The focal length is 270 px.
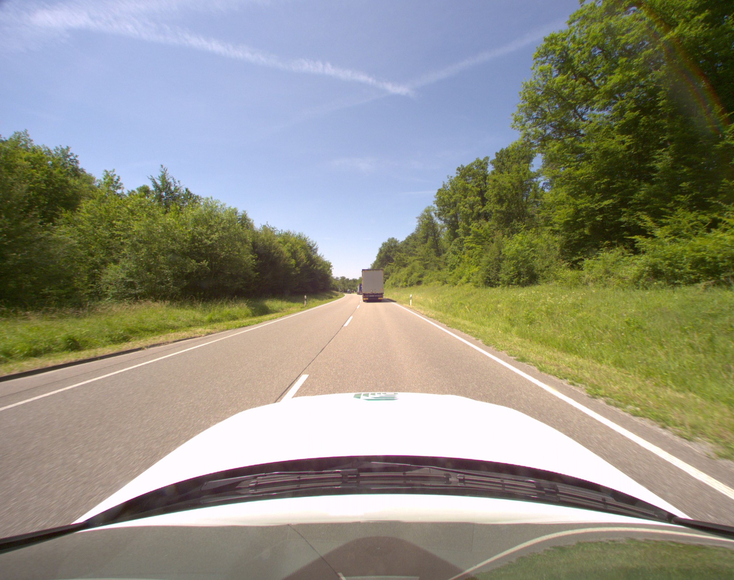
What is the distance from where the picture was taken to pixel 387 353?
6428 mm

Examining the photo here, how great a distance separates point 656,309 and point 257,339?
11.8m

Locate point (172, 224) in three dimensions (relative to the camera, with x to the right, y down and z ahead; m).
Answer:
(-12.12, -3.85, 16.70)

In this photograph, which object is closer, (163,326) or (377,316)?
(163,326)

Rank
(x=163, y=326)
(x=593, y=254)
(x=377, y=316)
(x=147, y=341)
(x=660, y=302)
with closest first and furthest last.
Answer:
(x=660, y=302), (x=147, y=341), (x=163, y=326), (x=377, y=316), (x=593, y=254)

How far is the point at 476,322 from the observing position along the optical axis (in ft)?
42.0

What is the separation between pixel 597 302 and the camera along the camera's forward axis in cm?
990

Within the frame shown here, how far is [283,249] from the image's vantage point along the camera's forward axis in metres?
35.4

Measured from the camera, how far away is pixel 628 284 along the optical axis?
1110 cm

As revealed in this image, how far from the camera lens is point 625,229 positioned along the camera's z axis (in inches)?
645

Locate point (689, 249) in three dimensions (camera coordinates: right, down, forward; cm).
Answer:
(1021, -123, 883)

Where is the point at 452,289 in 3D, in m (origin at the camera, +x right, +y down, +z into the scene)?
(9.30, 0.12, 31.76)

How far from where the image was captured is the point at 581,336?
831 cm

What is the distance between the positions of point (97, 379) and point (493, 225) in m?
35.5

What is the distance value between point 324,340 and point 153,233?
14421 mm

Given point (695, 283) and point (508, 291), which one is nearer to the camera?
point (695, 283)

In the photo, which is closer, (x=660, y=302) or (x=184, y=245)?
(x=660, y=302)

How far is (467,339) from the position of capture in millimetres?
8128

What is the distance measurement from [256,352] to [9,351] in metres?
7.02

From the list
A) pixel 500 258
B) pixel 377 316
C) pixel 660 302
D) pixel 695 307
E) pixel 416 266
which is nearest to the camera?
pixel 695 307

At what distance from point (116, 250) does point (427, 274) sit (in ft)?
170

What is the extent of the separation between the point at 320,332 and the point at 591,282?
13.1 m

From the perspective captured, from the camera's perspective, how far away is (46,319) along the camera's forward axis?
9.13 meters
